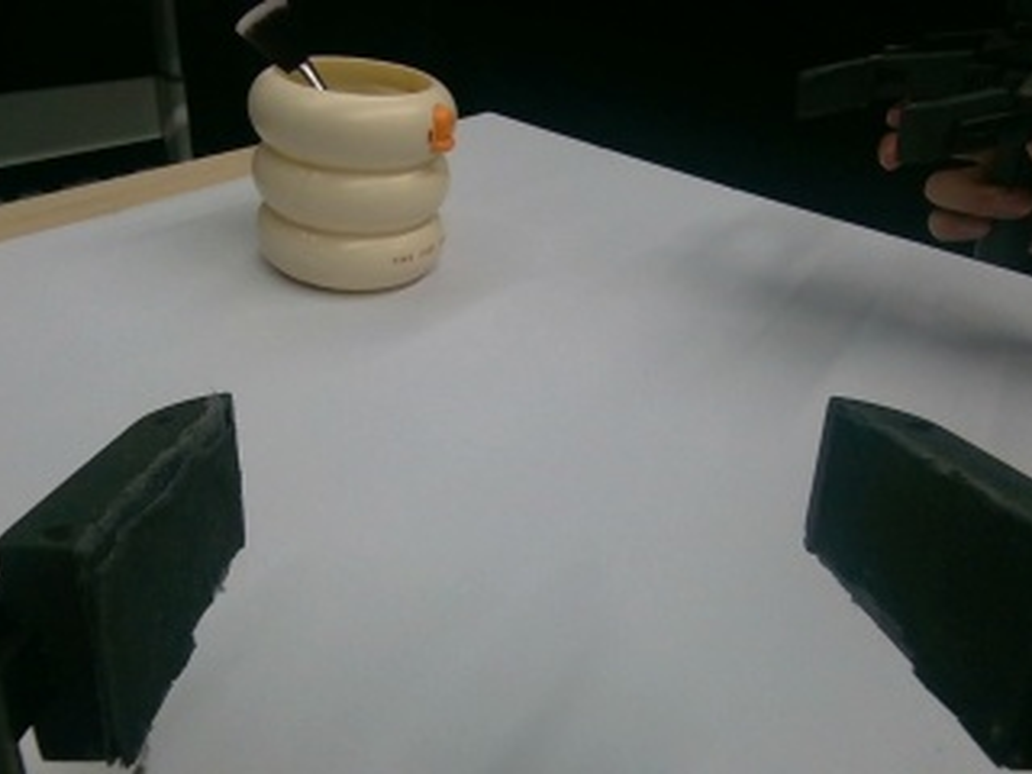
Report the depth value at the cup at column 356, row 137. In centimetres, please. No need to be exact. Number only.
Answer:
32
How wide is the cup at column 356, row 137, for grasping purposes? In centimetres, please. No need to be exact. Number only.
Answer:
10
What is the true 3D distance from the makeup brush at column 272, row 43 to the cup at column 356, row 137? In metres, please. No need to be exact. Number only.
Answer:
0.07
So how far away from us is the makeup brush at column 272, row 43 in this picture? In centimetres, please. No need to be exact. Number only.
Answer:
33
